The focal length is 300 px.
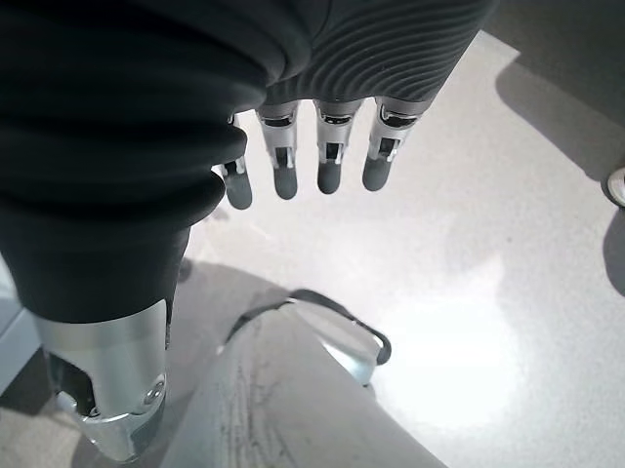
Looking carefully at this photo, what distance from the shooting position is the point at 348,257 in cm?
58.6

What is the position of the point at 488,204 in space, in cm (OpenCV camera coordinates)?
(34.8, -6.3, 57.7)

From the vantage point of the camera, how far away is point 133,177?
0.163 ft

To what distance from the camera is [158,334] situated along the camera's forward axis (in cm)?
7.3

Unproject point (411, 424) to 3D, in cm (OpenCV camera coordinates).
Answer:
(18.4, 33.2, 53.2)

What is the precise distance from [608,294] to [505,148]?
320 millimetres

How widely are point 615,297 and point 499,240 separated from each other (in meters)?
0.217

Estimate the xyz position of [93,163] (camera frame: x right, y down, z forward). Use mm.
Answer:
(-32, -11, 45)

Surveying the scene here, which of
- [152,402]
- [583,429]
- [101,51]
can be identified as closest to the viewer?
[101,51]

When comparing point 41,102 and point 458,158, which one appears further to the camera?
point 458,158

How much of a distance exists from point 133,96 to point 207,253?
59.3cm

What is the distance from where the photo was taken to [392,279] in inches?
22.47

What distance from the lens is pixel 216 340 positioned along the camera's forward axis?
587mm

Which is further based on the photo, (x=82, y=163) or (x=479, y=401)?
(x=479, y=401)

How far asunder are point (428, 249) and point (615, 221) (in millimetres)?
345

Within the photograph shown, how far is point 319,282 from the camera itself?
22.93 inches

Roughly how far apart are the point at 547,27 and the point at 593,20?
0.100 m

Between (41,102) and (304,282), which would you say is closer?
(41,102)

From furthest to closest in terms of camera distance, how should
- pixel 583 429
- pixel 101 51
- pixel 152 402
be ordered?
pixel 583 429 → pixel 152 402 → pixel 101 51

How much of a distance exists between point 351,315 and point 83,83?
0.561 metres

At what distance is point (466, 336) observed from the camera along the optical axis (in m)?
0.543

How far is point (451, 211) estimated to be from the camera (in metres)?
0.581

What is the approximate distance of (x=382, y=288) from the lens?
57.0cm
